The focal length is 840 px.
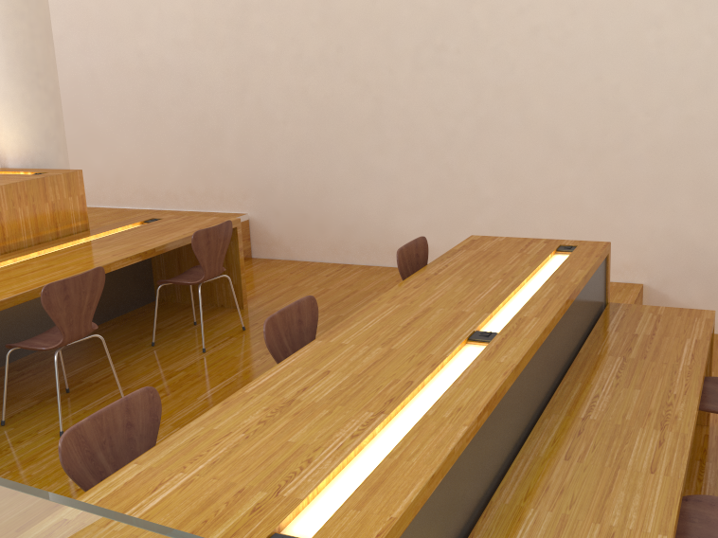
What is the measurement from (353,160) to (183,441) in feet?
14.3

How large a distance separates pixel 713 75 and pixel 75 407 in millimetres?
4203

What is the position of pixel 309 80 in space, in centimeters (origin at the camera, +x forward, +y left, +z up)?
(642, 38, 144)

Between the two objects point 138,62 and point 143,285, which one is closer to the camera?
point 143,285

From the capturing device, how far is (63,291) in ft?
12.3

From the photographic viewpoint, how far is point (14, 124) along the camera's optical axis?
548 cm

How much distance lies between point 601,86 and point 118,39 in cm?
403

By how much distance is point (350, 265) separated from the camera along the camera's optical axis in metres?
6.60

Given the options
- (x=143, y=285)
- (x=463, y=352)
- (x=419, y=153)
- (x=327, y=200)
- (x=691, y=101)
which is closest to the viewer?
(x=463, y=352)

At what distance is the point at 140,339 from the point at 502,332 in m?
2.77

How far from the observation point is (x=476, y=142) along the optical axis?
19.6ft

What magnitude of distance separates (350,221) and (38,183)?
7.91 ft

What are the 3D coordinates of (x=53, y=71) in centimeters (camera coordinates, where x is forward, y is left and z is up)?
(557, 201, 130)

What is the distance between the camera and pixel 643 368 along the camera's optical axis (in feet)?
11.3

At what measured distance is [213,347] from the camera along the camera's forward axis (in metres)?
4.89

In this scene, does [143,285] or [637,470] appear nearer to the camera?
[637,470]

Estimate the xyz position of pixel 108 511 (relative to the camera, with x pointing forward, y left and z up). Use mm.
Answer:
(1634, 478, -464)

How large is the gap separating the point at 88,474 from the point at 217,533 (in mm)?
567

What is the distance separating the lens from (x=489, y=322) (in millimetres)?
3215

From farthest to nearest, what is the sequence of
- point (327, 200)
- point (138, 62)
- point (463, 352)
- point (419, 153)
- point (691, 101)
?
point (138, 62)
point (327, 200)
point (419, 153)
point (691, 101)
point (463, 352)

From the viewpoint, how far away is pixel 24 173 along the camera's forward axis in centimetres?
529

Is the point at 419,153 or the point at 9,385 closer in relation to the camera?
the point at 9,385

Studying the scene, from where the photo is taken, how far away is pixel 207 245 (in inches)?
188
